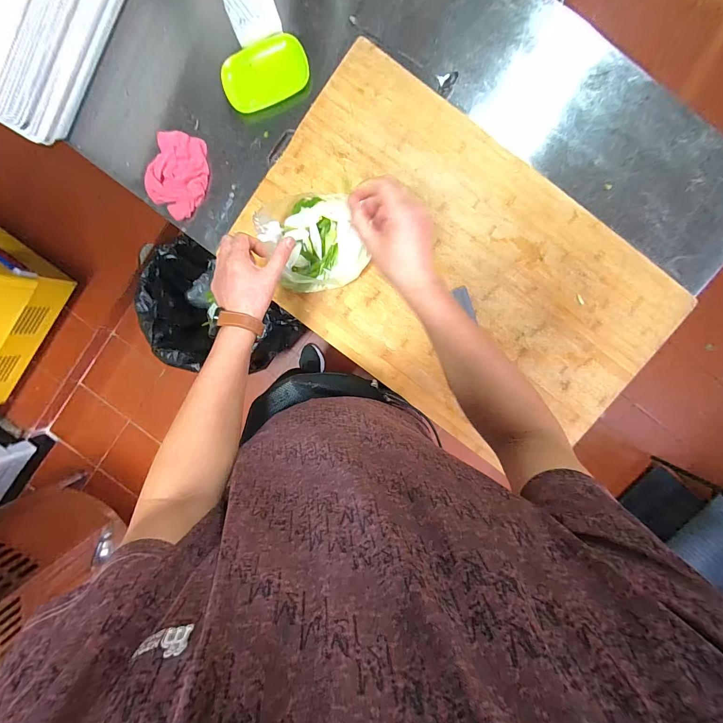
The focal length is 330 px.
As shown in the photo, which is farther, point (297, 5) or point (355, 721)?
point (297, 5)

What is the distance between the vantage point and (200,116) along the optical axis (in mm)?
690

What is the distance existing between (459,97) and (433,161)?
15.3 cm

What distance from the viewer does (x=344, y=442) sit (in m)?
0.370

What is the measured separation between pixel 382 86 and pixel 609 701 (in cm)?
86.2

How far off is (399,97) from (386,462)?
695mm

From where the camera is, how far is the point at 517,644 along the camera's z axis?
0.187m

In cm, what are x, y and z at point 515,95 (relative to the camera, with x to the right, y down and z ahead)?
(31.2, -53.9, 66.9)

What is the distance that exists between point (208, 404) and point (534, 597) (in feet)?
1.242

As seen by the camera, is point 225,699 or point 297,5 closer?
point 225,699

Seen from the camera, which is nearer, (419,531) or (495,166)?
(419,531)

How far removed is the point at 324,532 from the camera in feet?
0.893

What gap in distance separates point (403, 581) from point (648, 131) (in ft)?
3.054

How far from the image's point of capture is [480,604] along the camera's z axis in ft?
0.691

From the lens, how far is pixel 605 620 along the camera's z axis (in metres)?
0.198

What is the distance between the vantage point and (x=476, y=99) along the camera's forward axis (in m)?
0.668

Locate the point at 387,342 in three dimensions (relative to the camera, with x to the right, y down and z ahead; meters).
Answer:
(0.056, -0.040, 0.704)

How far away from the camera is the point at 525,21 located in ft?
2.156

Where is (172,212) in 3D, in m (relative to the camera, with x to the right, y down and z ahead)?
(-0.404, -0.318, 0.704)

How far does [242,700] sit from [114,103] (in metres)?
1.034

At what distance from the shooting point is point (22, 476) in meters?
1.545

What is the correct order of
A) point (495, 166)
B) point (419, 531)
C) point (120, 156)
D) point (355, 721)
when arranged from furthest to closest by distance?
point (120, 156) → point (495, 166) → point (419, 531) → point (355, 721)

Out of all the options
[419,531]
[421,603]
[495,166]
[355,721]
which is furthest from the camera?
[495,166]
